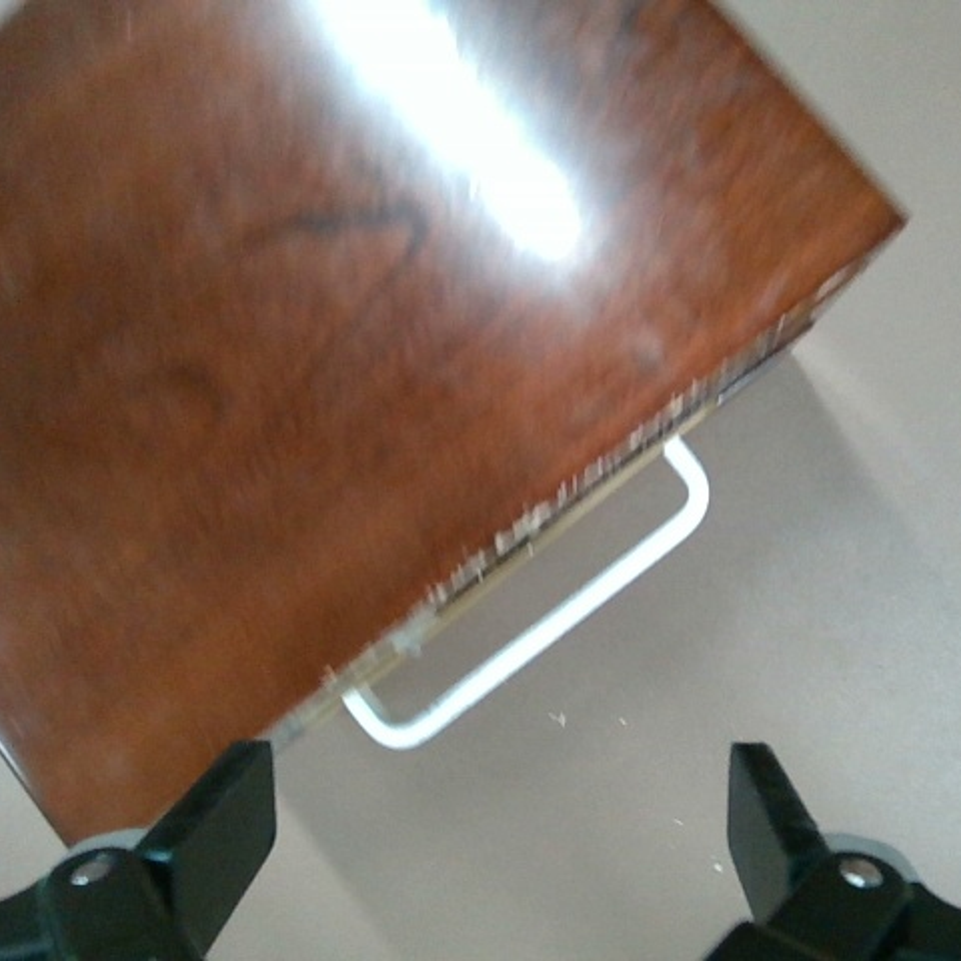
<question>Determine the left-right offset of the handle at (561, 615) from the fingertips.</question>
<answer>Right by 0.6in.</answer>
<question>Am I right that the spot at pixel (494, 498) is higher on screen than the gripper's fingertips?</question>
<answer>Yes.</answer>
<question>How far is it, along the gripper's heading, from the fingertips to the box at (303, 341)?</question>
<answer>3.8in.</answer>
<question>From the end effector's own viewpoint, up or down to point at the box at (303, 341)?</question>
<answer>Up.</answer>
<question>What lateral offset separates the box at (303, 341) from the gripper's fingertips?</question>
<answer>Left by 2.7in.</answer>
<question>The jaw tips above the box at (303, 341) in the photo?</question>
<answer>No.</answer>
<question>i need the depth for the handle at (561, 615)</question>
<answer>11.8in.</answer>
